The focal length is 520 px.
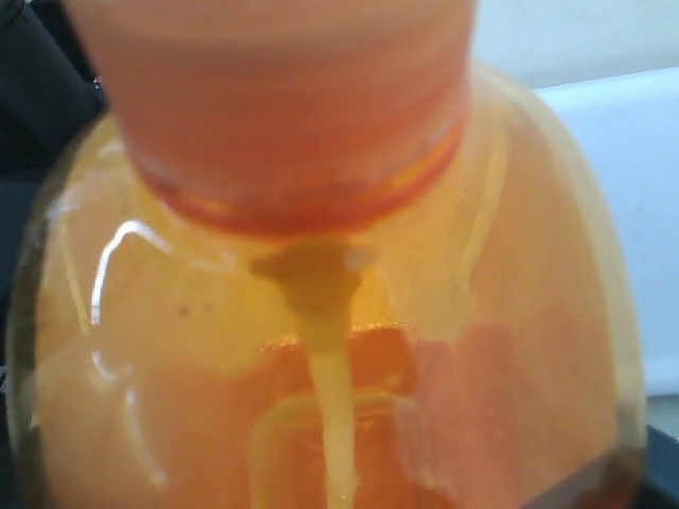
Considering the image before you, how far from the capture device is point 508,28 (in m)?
0.39

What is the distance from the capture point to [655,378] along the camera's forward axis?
0.23 meters

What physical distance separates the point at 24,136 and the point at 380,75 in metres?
0.24

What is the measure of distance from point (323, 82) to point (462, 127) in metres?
0.10

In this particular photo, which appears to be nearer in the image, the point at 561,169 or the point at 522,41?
the point at 561,169

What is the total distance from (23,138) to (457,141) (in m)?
0.29

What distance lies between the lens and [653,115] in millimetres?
316

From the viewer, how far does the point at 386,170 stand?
33.2 cm

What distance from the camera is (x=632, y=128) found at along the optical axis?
313 millimetres

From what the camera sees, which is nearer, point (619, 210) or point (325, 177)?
point (619, 210)

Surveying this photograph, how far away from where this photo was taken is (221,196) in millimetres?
328

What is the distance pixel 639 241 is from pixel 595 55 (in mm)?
151

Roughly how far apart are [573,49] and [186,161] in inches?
10.72

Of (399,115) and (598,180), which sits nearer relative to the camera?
(598,180)

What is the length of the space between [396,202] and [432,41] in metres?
0.13

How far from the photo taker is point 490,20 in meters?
0.40

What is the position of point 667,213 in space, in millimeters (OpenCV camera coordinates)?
(173, -10, 277)

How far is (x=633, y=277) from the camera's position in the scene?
0.26 meters

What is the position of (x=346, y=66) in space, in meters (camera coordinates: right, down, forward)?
(0.005, -0.106, 0.335)

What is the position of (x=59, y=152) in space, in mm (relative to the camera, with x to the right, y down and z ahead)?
(-192, -55, 365)

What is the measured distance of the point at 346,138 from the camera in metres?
0.34
